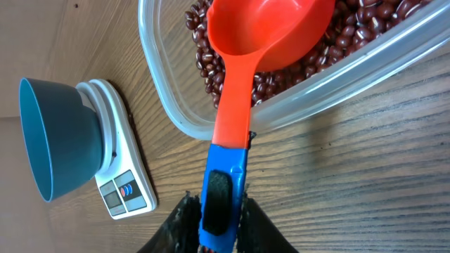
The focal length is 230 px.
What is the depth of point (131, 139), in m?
0.31
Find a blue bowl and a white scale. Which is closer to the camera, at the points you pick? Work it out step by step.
Blue bowl: pixel (61, 129), depth ≈ 25.9 cm
White scale: pixel (125, 188), depth ≈ 33.3 cm
Compare the depths: 25.9 < 33.3
Closer to the camera: blue bowl
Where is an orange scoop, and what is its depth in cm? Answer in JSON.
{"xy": [242, 37], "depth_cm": 12.8}
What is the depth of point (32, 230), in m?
0.88
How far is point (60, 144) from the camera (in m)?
0.26
